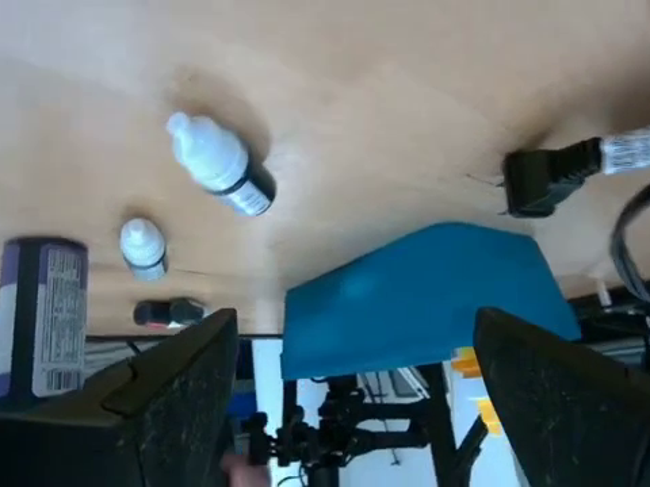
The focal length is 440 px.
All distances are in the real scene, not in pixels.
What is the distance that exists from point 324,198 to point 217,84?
0.087 metres

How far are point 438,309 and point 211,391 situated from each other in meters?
0.167

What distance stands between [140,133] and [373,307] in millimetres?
176

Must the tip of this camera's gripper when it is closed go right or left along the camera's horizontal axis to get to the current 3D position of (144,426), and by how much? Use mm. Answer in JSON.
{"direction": "left", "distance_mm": 34}

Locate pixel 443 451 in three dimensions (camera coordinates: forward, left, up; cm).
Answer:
(77.9, -20.9, -36.8)

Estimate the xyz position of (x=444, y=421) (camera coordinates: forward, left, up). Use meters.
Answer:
(0.794, -0.215, -0.321)

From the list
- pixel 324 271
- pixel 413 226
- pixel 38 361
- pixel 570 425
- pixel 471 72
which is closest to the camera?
pixel 570 425

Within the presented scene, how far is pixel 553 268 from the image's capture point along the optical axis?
1.357 ft

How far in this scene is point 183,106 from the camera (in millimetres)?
125

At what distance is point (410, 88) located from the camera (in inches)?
5.22

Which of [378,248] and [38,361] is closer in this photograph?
[38,361]

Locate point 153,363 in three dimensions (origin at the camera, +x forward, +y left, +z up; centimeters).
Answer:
(7.4, 3.0, -2.1)

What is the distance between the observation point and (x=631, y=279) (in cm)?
19.7

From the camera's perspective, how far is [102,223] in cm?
19.2

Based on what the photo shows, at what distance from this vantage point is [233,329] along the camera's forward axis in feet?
0.348

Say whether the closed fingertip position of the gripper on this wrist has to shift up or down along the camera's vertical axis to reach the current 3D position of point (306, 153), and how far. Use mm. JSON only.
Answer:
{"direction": "up", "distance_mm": 53}

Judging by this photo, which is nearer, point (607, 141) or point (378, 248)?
point (607, 141)

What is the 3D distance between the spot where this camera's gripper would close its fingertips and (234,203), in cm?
5.9

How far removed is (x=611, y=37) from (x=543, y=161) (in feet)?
0.155

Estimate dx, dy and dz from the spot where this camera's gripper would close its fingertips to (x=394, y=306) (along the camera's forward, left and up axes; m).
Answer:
(0.147, -0.035, -0.016)

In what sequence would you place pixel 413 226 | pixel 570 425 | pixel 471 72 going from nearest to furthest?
pixel 570 425, pixel 471 72, pixel 413 226

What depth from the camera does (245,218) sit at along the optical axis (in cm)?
20.4

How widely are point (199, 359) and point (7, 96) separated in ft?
0.289

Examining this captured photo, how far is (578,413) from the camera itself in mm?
73

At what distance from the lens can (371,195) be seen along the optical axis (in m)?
0.202

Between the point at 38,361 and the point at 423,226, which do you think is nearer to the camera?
the point at 38,361

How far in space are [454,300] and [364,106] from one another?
0.134 meters
